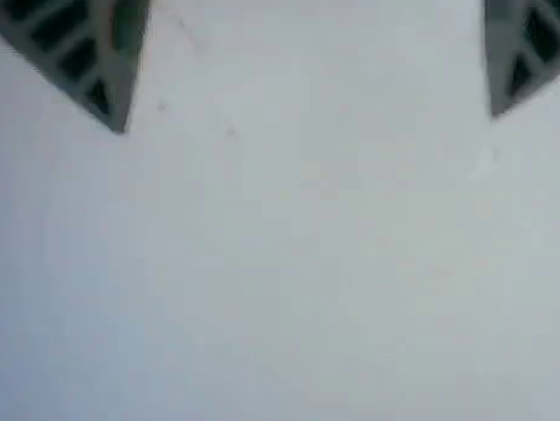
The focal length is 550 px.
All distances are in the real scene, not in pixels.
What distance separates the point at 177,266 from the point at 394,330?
0.293 ft

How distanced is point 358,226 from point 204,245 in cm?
6.0

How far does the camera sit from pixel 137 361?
0.209 meters

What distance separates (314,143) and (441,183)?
0.172ft

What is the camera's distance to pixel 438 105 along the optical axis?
20.9 centimetres

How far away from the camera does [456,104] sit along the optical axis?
21.0cm

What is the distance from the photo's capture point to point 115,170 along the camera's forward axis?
7.91 inches

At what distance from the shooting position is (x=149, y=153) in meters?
0.201

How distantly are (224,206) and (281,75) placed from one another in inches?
2.10

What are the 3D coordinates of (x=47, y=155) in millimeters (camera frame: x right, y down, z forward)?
(-83, -20, 198)

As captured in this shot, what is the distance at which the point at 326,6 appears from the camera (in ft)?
0.660

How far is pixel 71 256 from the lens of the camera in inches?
7.99

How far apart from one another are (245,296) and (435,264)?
0.249 feet

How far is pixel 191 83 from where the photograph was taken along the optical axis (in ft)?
0.655

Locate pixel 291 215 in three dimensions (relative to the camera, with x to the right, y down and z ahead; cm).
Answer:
(0.4, 0.2, 20.9)

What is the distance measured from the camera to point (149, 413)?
21.1cm

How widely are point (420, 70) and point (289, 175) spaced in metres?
0.064

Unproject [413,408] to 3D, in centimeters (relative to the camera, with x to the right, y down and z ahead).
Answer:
(5.4, 8.0, 22.2)
